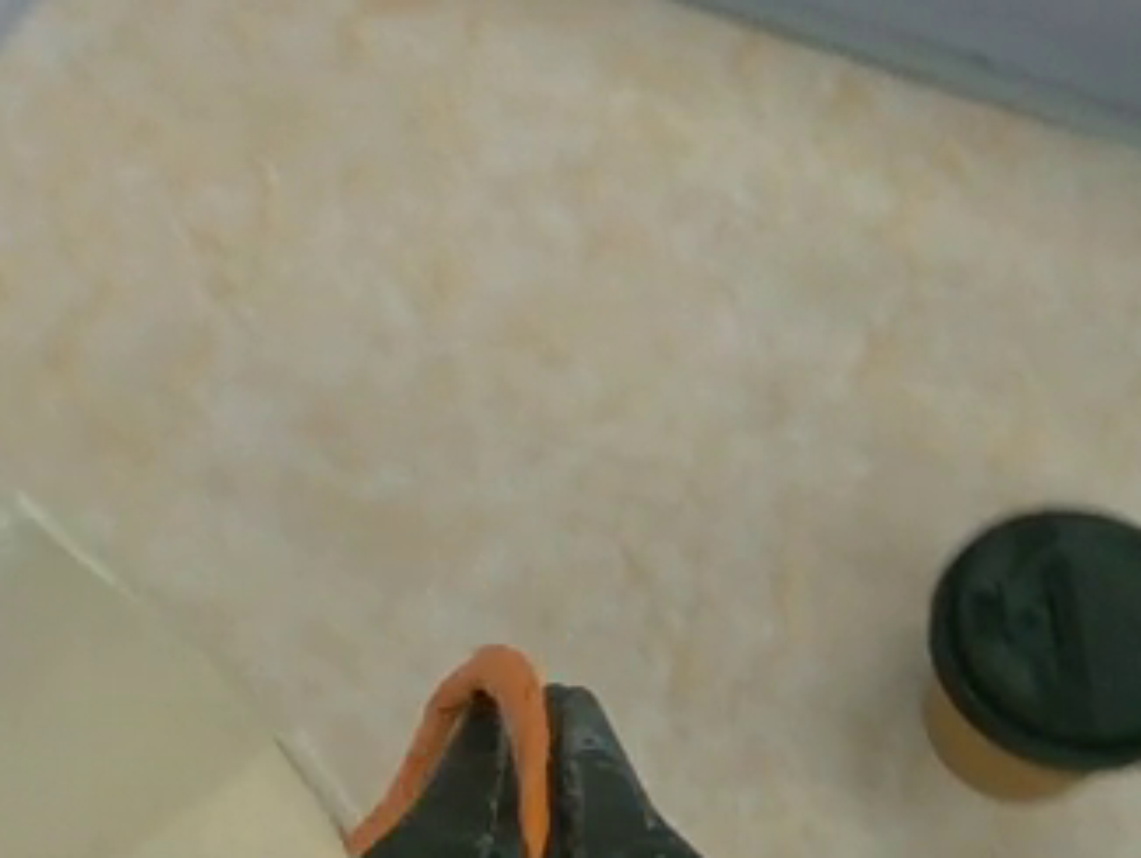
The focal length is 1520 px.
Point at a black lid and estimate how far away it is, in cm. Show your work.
Location: (1072, 611)
Opposite edges: (1074, 513), (1074, 768)
Size in pixels = 768 − 513 = 255 px
True size ≈ 8.2 cm
Depth = focal length × true size / size in pixels = 1520 × 8.2 / 255 = 48.9 cm
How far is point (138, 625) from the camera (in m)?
0.583
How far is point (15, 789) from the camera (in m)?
0.535
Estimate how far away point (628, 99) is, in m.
0.708
